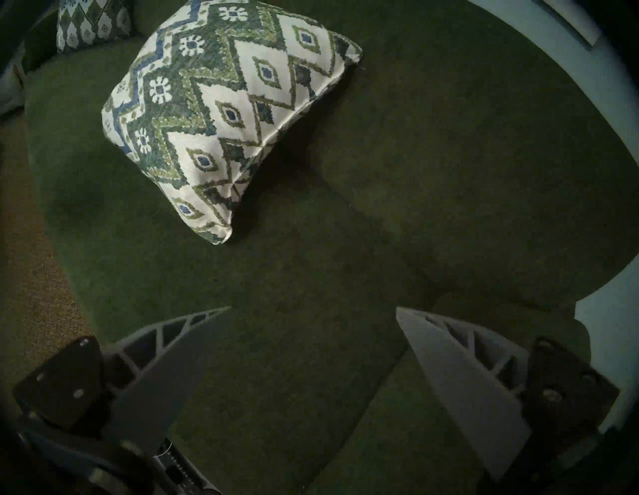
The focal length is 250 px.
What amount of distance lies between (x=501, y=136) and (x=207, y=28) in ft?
1.547

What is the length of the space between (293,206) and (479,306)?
40.5 cm

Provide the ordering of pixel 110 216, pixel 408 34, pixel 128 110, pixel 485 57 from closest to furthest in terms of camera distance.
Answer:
pixel 485 57 → pixel 408 34 → pixel 128 110 → pixel 110 216

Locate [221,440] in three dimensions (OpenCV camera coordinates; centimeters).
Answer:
(-14.6, 30.3, 33.0)

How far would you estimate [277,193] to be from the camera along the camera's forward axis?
52.7cm

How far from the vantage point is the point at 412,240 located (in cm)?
48.1

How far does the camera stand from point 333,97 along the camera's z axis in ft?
1.444

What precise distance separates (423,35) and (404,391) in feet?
1.779

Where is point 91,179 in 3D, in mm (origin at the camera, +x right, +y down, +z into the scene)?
(-485, -142, 446)

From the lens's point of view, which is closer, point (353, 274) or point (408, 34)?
point (408, 34)

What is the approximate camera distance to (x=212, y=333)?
0.091 m

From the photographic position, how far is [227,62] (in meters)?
0.306

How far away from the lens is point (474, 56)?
296 mm

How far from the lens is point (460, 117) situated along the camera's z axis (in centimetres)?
34.0

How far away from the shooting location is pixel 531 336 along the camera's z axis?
0.299 meters

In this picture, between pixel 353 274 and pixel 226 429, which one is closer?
pixel 226 429

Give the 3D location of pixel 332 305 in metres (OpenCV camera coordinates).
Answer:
(0.033, 0.111, 0.448)

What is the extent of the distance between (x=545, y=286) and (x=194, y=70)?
656 mm

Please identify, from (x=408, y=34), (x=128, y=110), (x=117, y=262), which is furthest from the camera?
(x=117, y=262)

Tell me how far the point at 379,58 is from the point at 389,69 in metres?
0.028

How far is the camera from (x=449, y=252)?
438 millimetres

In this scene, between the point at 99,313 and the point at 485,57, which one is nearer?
the point at 485,57

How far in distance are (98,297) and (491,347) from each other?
0.545 m
